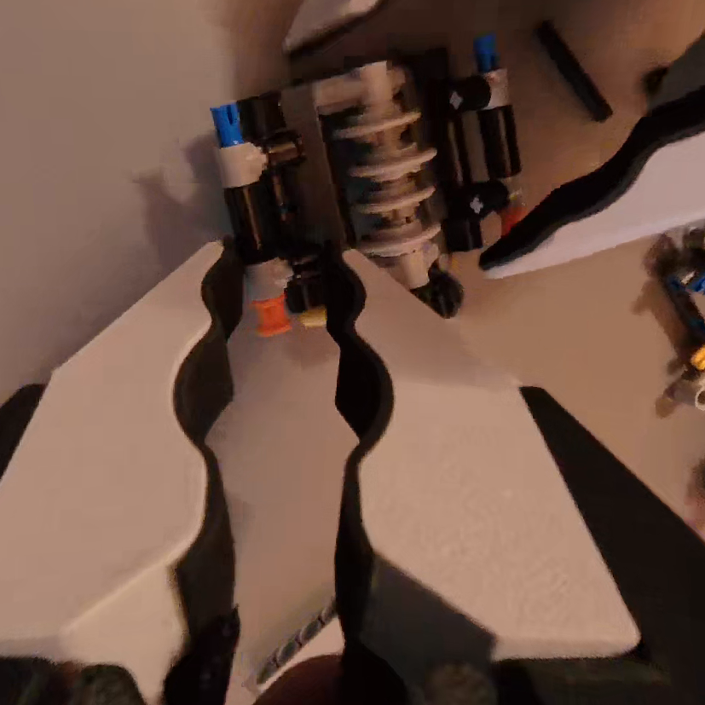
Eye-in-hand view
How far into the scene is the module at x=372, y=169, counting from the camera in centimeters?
14.2 cm

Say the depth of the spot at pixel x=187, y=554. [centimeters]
7.1 cm

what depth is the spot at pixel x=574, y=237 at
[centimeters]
14.8 cm

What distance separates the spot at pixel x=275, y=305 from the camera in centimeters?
14.6 cm

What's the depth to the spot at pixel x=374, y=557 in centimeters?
7.3 cm

